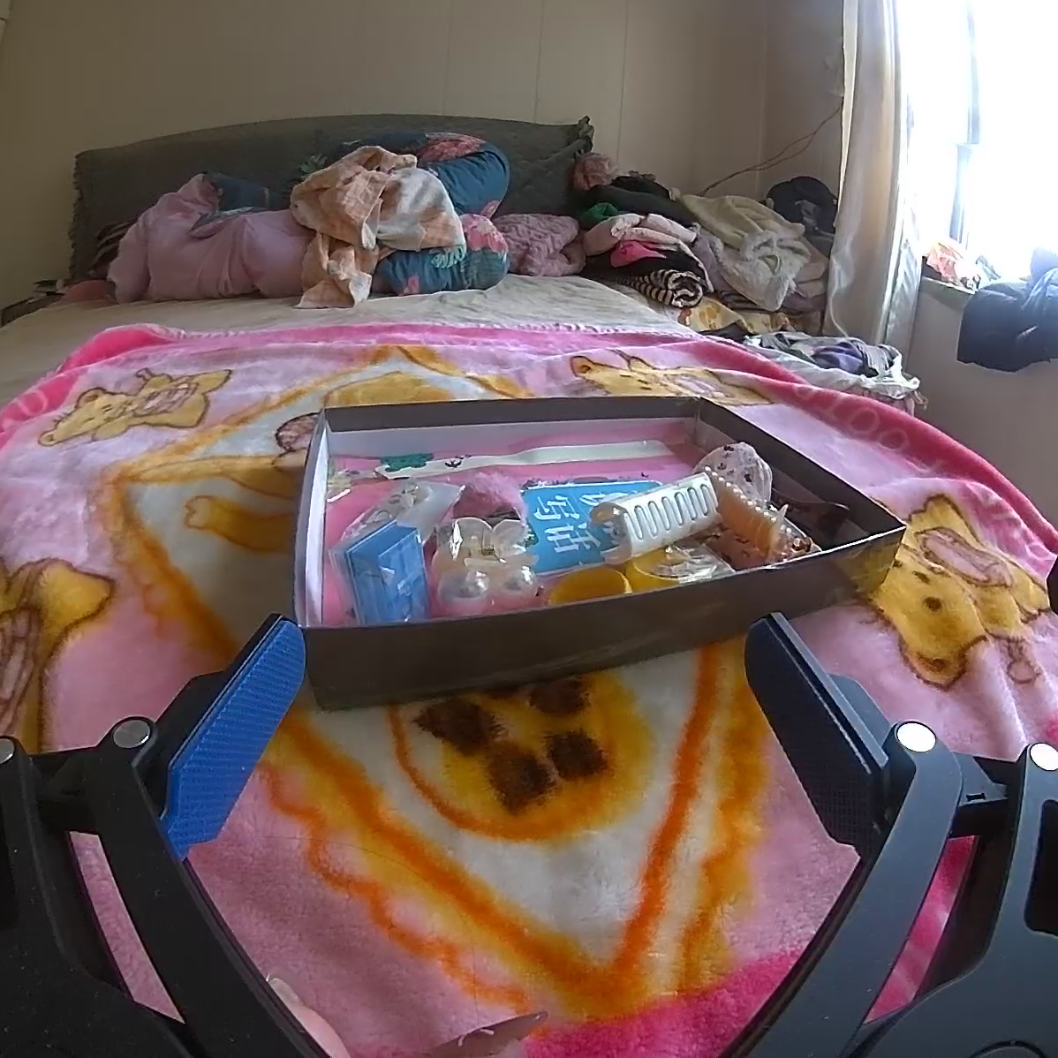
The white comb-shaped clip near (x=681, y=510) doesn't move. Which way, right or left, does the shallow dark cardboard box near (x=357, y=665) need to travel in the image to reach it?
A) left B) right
B
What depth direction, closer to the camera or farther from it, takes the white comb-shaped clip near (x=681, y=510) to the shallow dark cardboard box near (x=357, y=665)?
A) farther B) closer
B
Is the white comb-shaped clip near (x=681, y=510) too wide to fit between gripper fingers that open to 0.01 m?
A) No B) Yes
B
